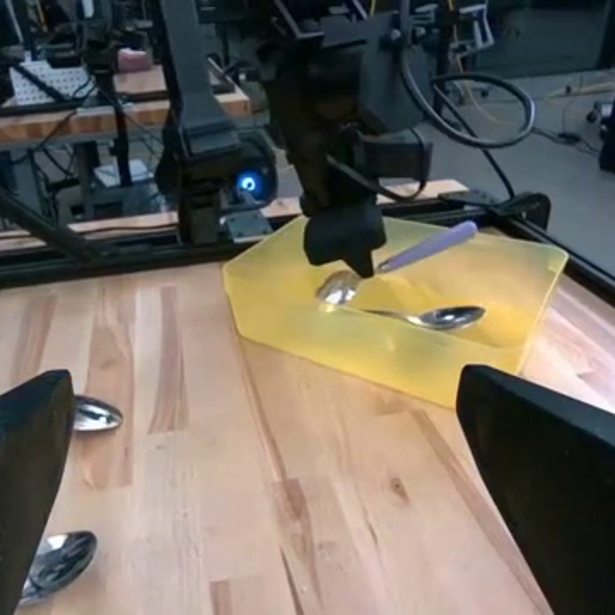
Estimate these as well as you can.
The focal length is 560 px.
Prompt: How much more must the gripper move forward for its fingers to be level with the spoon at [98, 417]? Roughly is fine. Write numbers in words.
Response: two hundred seventy-six millimetres

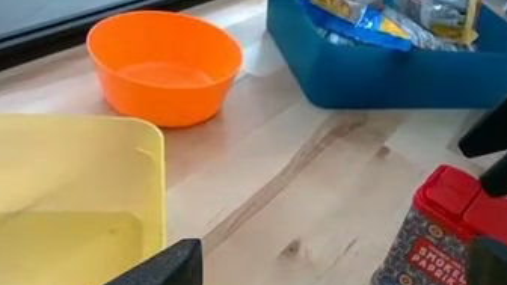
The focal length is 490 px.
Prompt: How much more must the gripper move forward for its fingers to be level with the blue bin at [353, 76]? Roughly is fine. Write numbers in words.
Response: three hundred thirty-seven millimetres

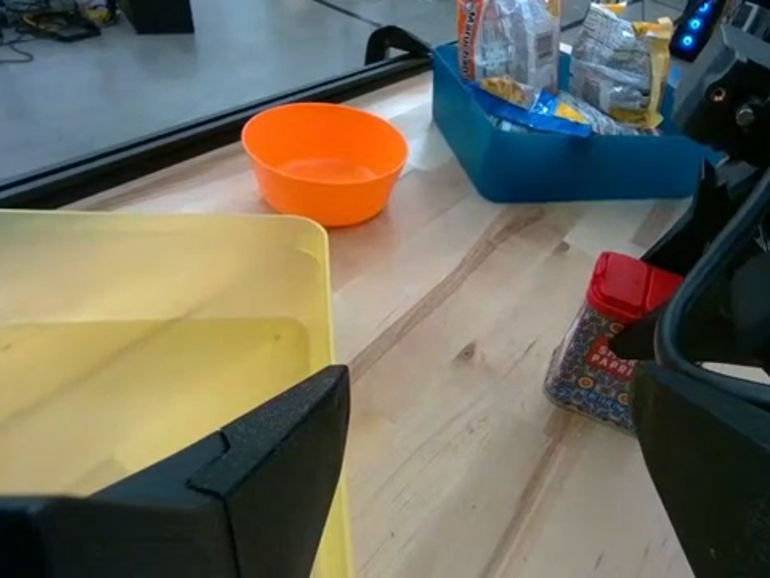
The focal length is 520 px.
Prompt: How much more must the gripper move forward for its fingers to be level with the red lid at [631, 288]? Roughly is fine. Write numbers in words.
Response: one hundred forty-five millimetres

